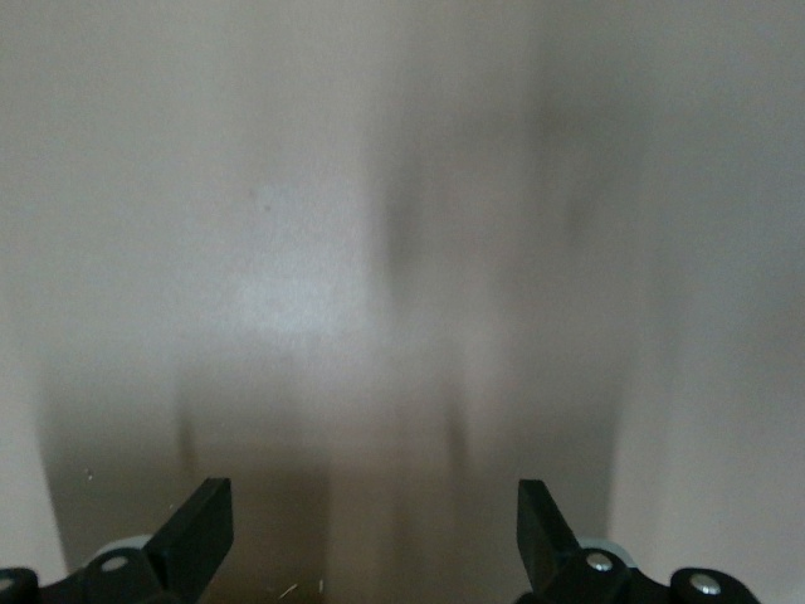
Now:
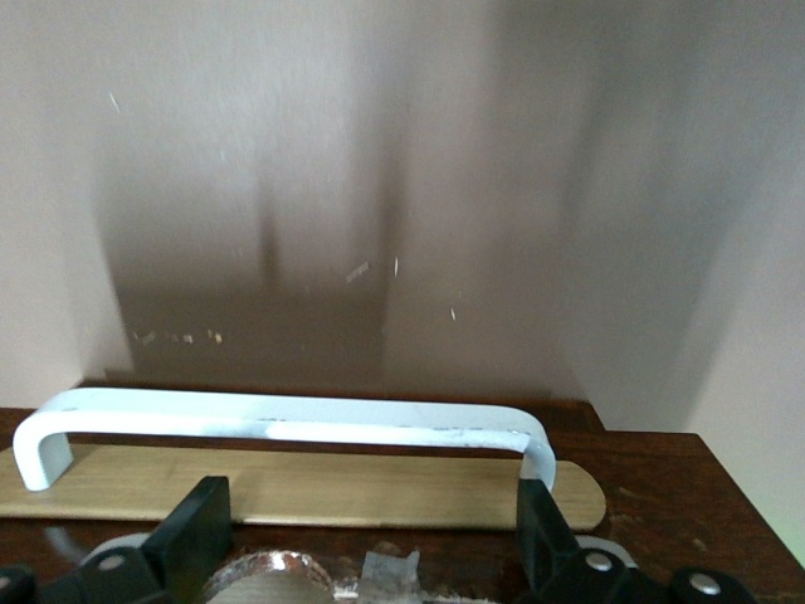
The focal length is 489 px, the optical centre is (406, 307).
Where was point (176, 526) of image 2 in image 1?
on the gripper
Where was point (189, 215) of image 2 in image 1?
hidden
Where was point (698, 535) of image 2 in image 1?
out of view
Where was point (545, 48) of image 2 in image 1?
[421, 431]
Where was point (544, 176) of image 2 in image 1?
[439, 519]
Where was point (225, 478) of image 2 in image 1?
on the gripper
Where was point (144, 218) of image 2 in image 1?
hidden
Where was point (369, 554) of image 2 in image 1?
out of view
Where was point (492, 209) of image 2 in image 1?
[399, 545]
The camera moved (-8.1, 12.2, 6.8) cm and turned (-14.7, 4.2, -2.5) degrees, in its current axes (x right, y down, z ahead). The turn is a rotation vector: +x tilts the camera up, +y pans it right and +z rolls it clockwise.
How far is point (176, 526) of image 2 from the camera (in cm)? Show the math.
Match in image 1: it moves with the camera, so can't triangulate
Depth by eye ≈ 12.2 cm
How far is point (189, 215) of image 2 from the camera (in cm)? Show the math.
Match in image 1: hidden, so can't triangulate
Depth by eye ≈ 26.9 cm
